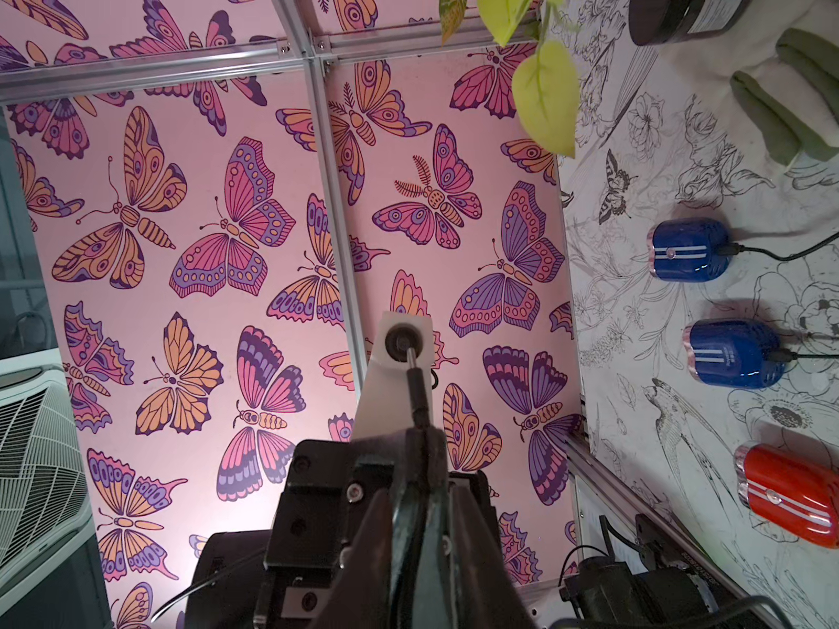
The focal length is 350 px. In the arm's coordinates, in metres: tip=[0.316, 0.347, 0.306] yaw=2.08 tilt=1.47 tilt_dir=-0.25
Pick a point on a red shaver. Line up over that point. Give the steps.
Red shaver: pixel (800, 497)
Where the gripper would land: (421, 510)
Gap right in the picture: about 0.065 m
Gap up in the picture: about -0.177 m, after correcting for the viewing angle (in raw pixels, the point is above the landing spot)
Picture right, in the arm's axes = (cos(yaw), sin(yaw)) = (cos(2.08), sin(2.08)) = (-0.487, 0.873)
Picture up, in the arm's axes = (-sin(yaw), cos(yaw)) = (-0.873, -0.487)
Move = gap right * picture right + gap up * picture up = 0.065 * (-0.487, 0.873) + (-0.177) * (-0.873, -0.487) = (0.123, 0.143) m
Goal = tip + move = (0.316, 0.347) + (0.123, 0.143) = (0.439, 0.490) m
Distance to move = sqrt(0.123^2 + 0.143^2) = 0.189 m
Lined up before moving (within 0.02 m)? 0.189 >= 0.02, so no
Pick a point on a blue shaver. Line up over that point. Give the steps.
Blue shaver: pixel (688, 251)
Where the gripper would land: (421, 510)
Gap right in the picture: about -0.124 m, after correcting for the viewing angle (in raw pixels, the point is right of the landing spot)
Gap up in the picture: about -0.185 m, after correcting for the viewing angle (in raw pixels, the point is above the landing spot)
Picture right, in the arm's axes = (cos(yaw), sin(yaw)) = (cos(2.08), sin(2.08)) = (-0.487, 0.873)
Picture up, in the arm's axes = (-sin(yaw), cos(yaw)) = (-0.873, -0.487)
Move = gap right * picture right + gap up * picture up = -0.124 * (-0.487, 0.873) + (-0.185) * (-0.873, -0.487) = (0.222, -0.018) m
Goal = tip + move = (0.316, 0.347) + (0.222, -0.018) = (0.538, 0.329) m
Distance to move = sqrt(0.222^2 + (-0.018)^2) = 0.223 m
Lined up before moving (within 0.02 m)? 0.223 >= 0.02, so no
